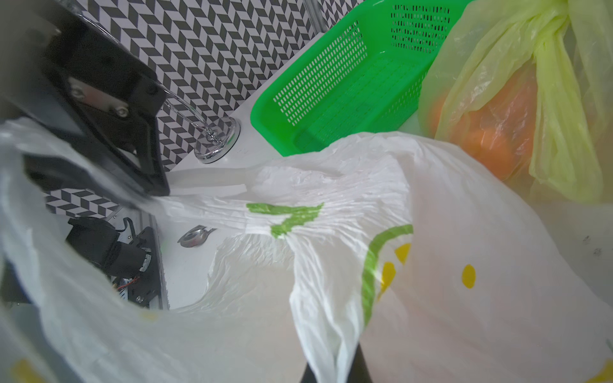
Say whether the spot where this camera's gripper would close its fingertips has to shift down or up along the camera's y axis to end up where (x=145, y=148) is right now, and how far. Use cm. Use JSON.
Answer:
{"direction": "up", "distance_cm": 8.3}

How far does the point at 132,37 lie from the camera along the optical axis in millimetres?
498

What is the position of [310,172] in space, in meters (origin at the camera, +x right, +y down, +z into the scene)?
(-0.007, -0.017, 0.145)

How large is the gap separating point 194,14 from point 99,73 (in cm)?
57.1

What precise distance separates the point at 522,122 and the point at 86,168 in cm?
34.2

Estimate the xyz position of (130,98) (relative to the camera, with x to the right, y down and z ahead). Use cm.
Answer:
(-13.5, -6.7, 15.1)

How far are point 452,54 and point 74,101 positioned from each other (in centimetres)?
32.9

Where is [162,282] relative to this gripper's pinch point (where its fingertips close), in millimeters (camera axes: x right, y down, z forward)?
(-327, 106, 342)

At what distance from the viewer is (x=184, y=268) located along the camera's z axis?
432 millimetres

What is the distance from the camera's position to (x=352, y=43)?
49.1 cm

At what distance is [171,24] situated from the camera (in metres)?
0.527

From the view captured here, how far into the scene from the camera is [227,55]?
627 mm

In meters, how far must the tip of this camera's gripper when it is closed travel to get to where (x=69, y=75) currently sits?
0.192

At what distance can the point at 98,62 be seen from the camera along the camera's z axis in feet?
0.449

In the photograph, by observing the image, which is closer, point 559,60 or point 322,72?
point 559,60

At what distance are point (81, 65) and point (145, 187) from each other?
8.5cm

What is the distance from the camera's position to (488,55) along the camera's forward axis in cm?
20.3

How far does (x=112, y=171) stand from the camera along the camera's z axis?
116mm

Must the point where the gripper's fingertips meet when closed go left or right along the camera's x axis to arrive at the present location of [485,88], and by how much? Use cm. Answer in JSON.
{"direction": "right", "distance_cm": 15.7}

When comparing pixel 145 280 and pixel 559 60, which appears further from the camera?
pixel 145 280

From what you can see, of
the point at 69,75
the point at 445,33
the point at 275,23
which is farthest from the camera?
the point at 275,23

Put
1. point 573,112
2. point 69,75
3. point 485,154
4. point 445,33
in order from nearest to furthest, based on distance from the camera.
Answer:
point 69,75 < point 573,112 < point 485,154 < point 445,33

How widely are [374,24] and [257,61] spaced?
385 millimetres

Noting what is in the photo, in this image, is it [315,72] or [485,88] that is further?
[315,72]

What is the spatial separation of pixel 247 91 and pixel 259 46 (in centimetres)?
12.8

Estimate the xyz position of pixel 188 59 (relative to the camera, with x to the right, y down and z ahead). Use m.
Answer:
(-0.362, -0.356, 0.578)

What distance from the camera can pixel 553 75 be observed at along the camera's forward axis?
16.7 cm
